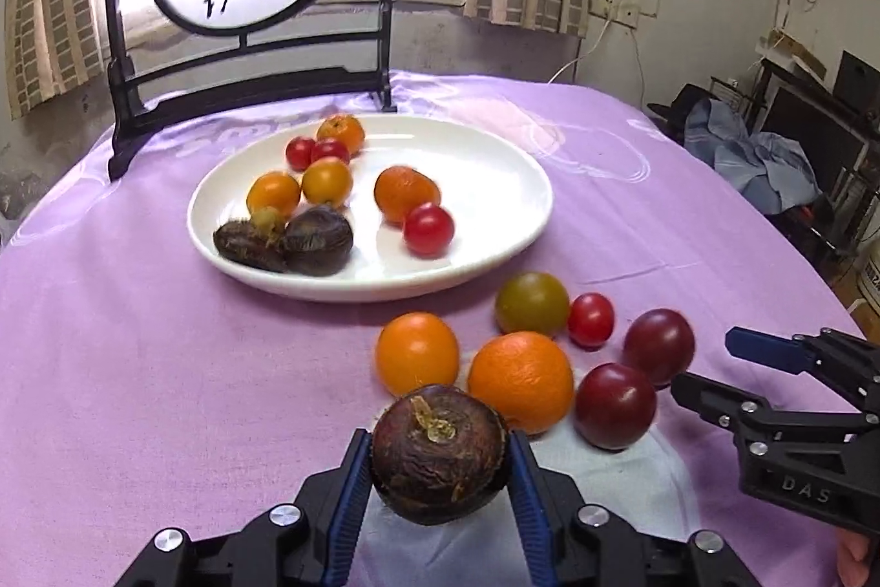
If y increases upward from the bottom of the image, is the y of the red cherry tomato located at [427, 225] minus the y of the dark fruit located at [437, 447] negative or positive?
Positive

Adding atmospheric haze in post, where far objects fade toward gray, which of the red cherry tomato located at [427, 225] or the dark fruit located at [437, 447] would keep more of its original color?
The dark fruit

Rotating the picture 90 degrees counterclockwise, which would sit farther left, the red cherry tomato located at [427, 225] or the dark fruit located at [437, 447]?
The red cherry tomato

